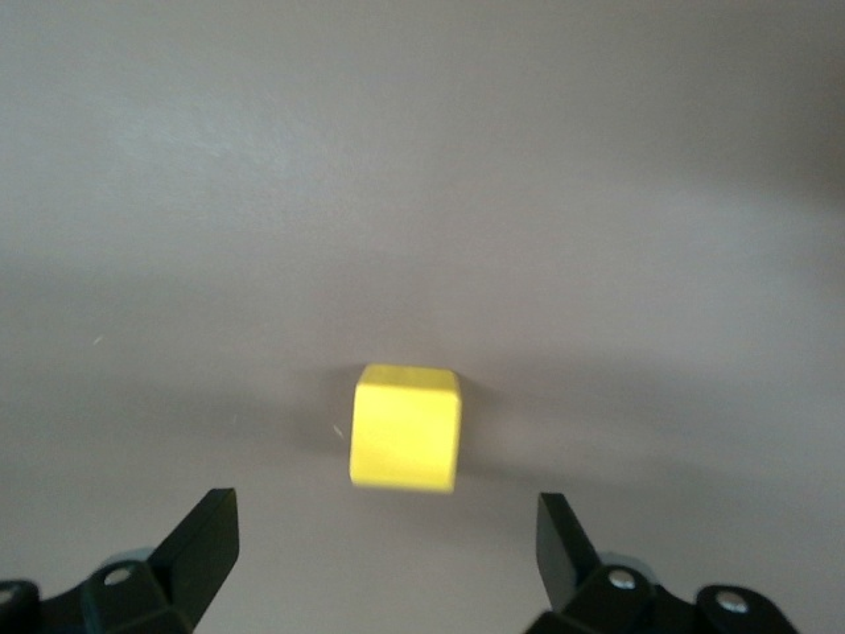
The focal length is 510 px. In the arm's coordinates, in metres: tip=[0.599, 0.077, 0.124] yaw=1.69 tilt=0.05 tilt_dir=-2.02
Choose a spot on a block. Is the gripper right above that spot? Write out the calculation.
Block: at (405, 416)
Where the gripper would land: (408, 430)
Gap right in the image ≈ -0.001 m
Gap up in the image ≈ 0.007 m
Image right, in the arm's axes = (cos(yaw), sin(yaw)) = (cos(1.69), sin(1.69)) = (-0.119, 0.993)
Image up, in the arm's axes = (-sin(yaw), cos(yaw)) = (-0.993, -0.119)
Move = gap right * image right + gap up * image up = -0.001 * (-0.119, 0.993) + 0.007 * (-0.993, -0.119) = (-0.007, -0.002) m
Goal = tip + move = (0.599, 0.077) + (-0.007, -0.002) = (0.592, 0.075) m
Length of the move = sqrt((-0.007)^2 + (-0.002)^2) = 0.007 m
Lined up (within 0.02 m)? 0.007 < 0.02, so yes
